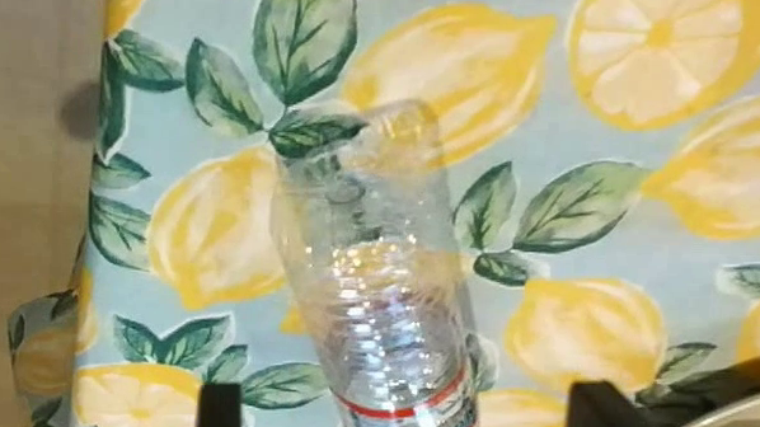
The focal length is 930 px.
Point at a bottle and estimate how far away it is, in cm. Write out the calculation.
Position in the image: (362, 207)
Edge pixels: (301, 314), (459, 286)
Apparent span = √((459 - 301)² + (314 - 286)²) = 160 px
Actual span ≈ 7.0 cm
Depth = focal length × actual span / apparent span = 930 × 7.0 / 160 = 40.7 cm
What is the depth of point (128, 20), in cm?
33.0
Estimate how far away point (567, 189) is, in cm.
37.9
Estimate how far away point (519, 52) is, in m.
0.335
